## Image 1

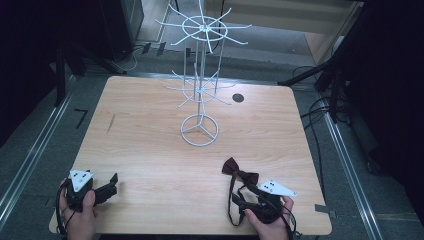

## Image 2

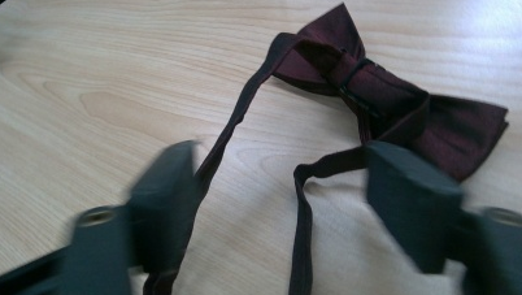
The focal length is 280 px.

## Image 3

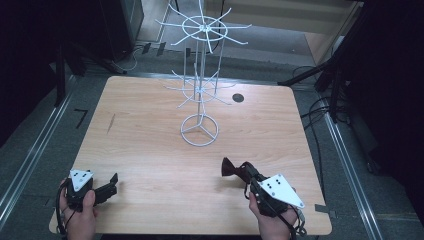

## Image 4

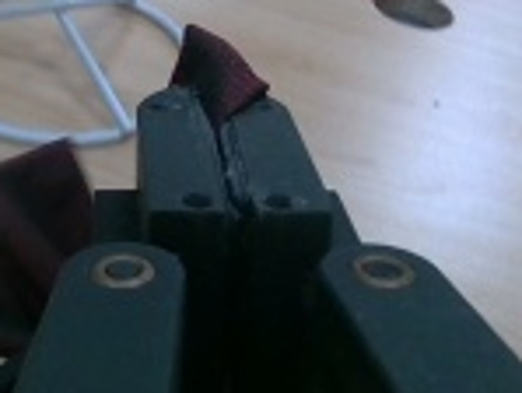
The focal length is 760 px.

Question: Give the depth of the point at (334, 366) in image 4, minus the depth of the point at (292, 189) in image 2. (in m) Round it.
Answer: -0.07

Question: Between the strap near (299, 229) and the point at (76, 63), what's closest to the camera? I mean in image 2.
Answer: strap near (299, 229)

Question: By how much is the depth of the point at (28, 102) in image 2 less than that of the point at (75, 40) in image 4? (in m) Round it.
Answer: 0.10

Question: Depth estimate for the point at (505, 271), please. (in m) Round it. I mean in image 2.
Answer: 0.05

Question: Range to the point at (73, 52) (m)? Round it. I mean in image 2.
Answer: 0.27

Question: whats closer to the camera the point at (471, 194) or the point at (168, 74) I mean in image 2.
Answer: point at (471, 194)

